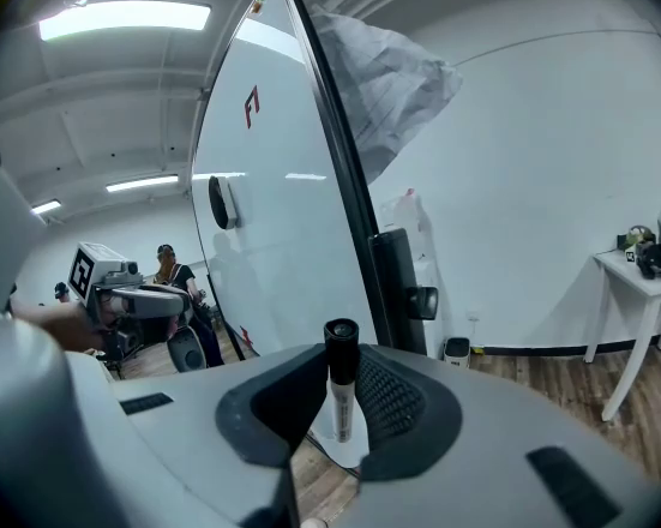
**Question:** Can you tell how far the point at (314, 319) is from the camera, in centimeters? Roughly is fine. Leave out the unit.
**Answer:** 24

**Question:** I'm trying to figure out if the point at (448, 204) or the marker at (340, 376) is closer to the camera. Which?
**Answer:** marker at (340, 376)

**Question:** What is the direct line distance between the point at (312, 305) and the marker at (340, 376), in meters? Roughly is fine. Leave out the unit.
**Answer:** 0.13

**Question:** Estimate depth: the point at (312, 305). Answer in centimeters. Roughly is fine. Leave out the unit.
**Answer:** 23

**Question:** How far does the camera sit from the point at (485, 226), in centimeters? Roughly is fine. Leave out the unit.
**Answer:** 92

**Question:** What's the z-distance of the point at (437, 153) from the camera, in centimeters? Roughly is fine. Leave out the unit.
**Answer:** 100

